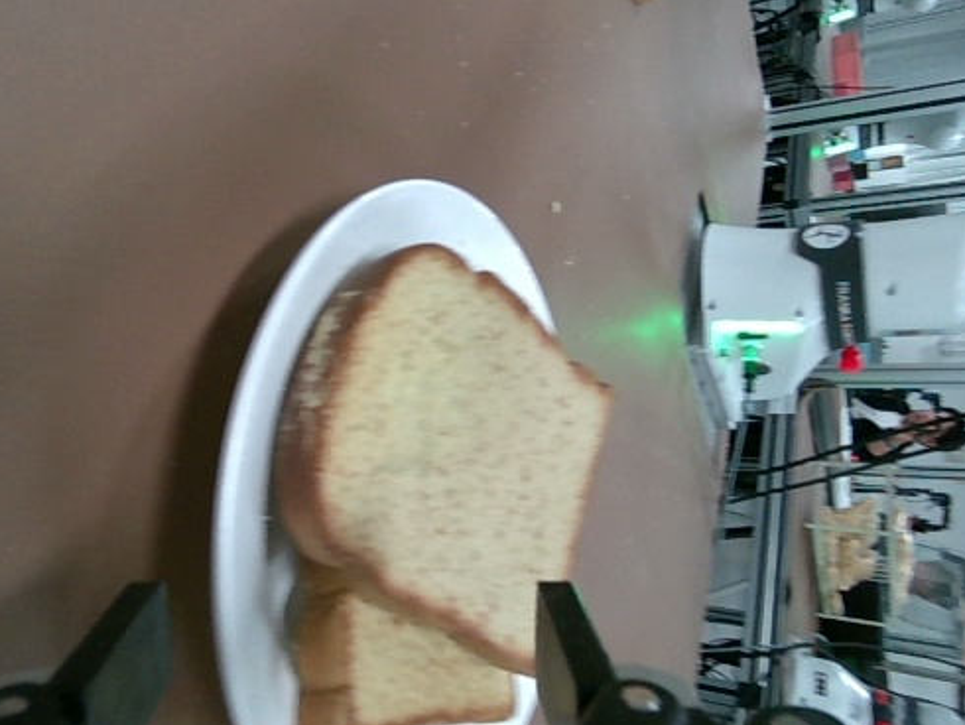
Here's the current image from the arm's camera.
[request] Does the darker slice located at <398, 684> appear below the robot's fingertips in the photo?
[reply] yes
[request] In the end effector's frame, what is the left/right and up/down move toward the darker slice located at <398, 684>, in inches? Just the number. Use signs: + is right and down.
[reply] [0.4, 2.4]
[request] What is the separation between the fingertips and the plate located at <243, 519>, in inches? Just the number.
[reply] 2.1
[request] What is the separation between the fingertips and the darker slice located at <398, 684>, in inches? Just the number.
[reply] 3.7
